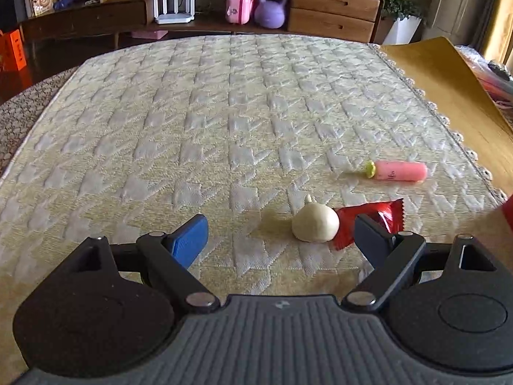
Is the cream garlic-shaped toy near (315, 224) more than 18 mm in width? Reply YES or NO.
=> YES.
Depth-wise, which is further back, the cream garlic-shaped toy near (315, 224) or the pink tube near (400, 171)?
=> The pink tube.
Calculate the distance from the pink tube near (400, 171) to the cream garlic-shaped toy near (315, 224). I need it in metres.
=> 0.104 m.
